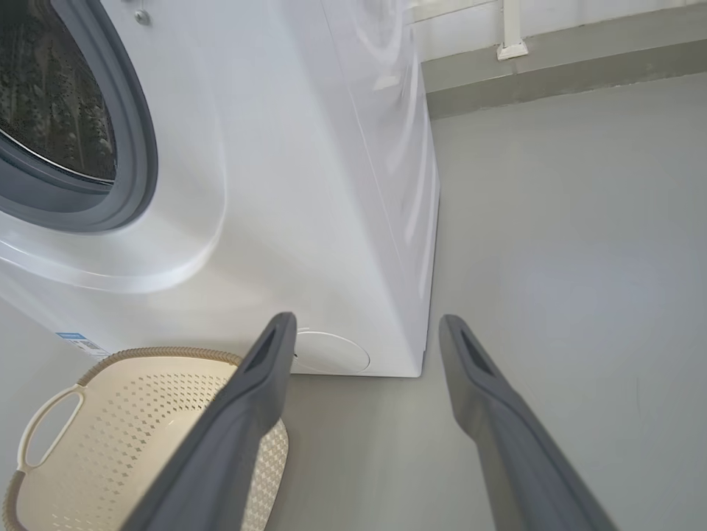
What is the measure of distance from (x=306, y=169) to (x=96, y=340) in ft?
1.693

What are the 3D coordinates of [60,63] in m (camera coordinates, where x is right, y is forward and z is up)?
(-0.467, 0.555, 0.322)

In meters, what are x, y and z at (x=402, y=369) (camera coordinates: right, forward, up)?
(0.060, 0.436, -0.125)

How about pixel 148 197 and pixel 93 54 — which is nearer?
pixel 93 54

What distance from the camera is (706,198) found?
512 millimetres

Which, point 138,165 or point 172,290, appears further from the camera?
point 172,290

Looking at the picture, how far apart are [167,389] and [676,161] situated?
34.75 inches

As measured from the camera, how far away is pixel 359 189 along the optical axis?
266mm

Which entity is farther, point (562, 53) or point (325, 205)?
point (562, 53)

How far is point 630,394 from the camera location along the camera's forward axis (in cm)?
37.7

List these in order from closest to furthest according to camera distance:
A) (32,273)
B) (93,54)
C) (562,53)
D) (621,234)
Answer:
(93,54), (32,273), (621,234), (562,53)

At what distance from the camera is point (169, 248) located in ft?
1.228

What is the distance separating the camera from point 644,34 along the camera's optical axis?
0.771m

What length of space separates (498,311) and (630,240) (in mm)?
221

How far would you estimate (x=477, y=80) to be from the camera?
2.766 feet

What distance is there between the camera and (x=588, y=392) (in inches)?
15.44

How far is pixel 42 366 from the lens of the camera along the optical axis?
0.756m

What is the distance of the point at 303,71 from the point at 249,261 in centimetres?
18.3

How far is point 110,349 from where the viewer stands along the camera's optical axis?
0.579m

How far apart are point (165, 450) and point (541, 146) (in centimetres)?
85.5

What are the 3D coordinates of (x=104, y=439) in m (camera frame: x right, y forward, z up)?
(-0.337, 0.481, -0.236)

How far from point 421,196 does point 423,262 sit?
92mm

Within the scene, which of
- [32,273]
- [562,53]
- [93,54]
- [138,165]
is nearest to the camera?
[93,54]
